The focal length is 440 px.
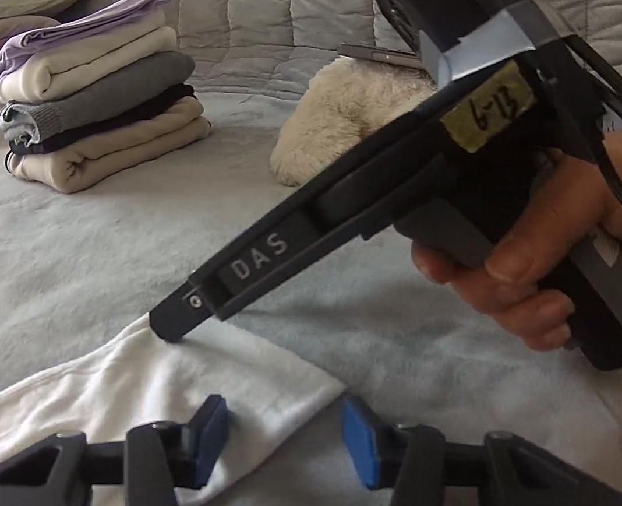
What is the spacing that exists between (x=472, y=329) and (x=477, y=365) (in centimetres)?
2.5

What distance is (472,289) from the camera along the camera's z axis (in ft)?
0.503

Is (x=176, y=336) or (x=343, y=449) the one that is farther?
(x=176, y=336)

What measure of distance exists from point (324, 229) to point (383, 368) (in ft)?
0.281

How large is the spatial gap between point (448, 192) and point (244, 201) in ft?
0.707

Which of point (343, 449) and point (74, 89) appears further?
point (74, 89)

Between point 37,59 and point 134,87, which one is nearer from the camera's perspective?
point 37,59

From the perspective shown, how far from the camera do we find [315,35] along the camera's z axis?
23.27 inches

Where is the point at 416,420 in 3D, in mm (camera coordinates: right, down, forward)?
(40, 62, 152)

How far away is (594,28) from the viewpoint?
0.369 metres

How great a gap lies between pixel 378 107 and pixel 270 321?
9.87 inches

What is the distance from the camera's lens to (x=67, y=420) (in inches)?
5.72

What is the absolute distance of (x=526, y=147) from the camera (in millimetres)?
128

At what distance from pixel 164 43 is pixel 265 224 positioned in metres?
0.399

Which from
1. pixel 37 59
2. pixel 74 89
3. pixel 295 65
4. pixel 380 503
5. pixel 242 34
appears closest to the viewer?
pixel 380 503

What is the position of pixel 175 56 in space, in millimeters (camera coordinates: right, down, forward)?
(-145, -222, 433)

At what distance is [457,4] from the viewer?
0.358ft

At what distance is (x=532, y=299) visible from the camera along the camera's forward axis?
14.3 cm

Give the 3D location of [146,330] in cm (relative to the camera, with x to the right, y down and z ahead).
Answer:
(-7.9, 3.6, 19.6)

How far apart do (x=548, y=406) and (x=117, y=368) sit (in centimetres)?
18.5

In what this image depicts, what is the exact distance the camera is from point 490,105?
0.347ft

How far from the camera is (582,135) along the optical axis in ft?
0.302

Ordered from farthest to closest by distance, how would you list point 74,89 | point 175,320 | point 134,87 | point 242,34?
point 242,34
point 134,87
point 74,89
point 175,320
